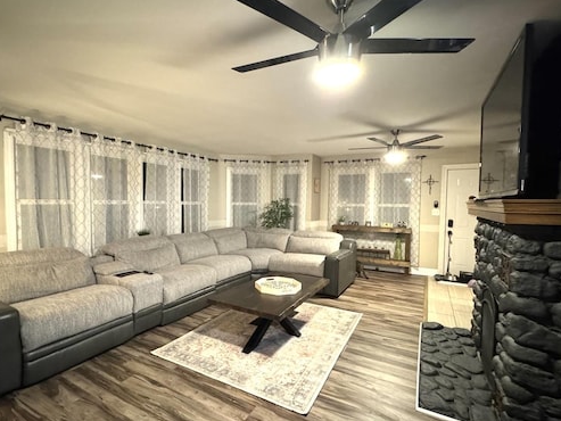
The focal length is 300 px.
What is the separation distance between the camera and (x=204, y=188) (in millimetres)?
5674

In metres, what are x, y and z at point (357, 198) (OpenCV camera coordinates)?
(1.58, -0.25, 6.57)

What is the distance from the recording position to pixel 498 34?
1968mm

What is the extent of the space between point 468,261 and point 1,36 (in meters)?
6.82

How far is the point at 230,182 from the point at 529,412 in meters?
5.31

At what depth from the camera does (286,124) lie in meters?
3.90

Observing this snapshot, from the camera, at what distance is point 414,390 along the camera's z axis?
2.39 m

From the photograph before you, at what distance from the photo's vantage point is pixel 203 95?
2726mm

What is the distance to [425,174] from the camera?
606cm

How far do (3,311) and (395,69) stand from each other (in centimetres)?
333

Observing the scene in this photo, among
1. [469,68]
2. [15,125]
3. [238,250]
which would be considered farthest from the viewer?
[238,250]

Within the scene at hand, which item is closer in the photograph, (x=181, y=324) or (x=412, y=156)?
(x=181, y=324)

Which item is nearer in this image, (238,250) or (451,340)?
(451,340)

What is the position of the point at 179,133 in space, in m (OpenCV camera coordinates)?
(-1.48, -1.10, 4.17)

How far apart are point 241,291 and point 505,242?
88.7 inches

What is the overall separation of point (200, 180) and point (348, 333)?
3755 millimetres

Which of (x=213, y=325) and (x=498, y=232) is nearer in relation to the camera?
(x=498, y=232)

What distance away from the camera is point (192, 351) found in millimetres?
2692

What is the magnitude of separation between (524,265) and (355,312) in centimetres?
224

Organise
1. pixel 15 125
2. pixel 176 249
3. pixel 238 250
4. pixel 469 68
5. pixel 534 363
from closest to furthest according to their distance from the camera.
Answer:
pixel 534 363 → pixel 469 68 → pixel 15 125 → pixel 176 249 → pixel 238 250

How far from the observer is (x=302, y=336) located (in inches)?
122

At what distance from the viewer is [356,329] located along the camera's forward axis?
3.40 metres

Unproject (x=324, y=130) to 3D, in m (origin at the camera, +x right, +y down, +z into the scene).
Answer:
(0.58, -1.10, 4.25)
